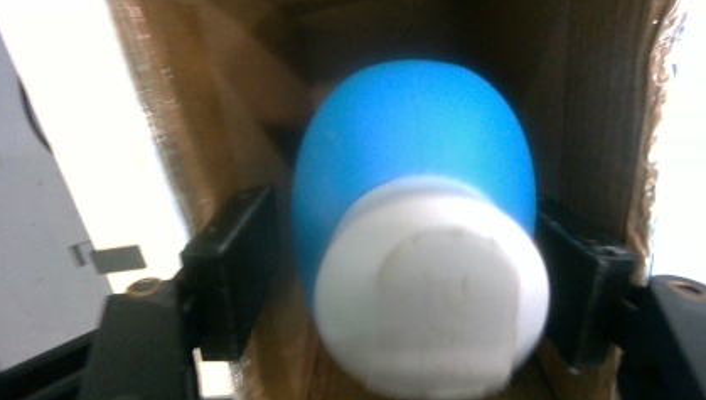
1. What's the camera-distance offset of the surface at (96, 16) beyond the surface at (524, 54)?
approximately 11.6 cm
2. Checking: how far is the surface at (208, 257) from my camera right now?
approximately 6.3 cm
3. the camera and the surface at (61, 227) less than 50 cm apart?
no
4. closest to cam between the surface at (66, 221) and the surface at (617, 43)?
the surface at (617, 43)
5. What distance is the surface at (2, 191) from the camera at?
approximately 101.4 cm
